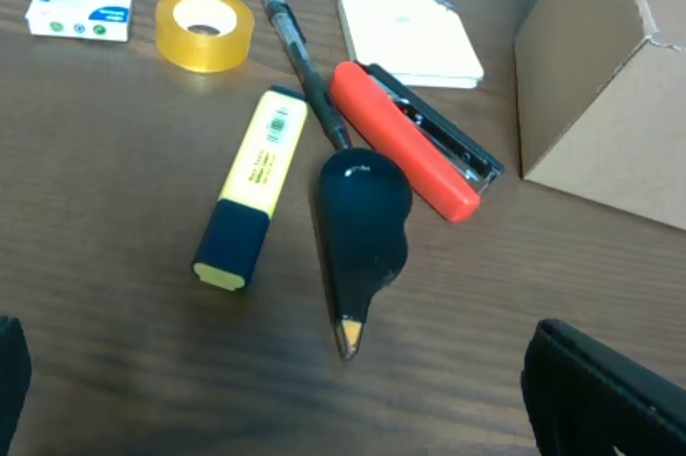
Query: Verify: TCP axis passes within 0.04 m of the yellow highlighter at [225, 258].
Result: Nope.
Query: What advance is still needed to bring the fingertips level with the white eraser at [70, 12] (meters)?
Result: 0.227 m.
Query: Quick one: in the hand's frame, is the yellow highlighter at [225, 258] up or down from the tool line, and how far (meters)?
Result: Down 0.060 m.
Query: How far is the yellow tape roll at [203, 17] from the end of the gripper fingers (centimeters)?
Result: 24.7 cm.
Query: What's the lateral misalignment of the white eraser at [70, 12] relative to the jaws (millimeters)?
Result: Left 109 mm.
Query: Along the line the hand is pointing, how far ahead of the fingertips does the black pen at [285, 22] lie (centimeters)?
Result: 26.1 cm.
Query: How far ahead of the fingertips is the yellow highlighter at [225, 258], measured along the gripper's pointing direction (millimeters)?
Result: 106 mm.
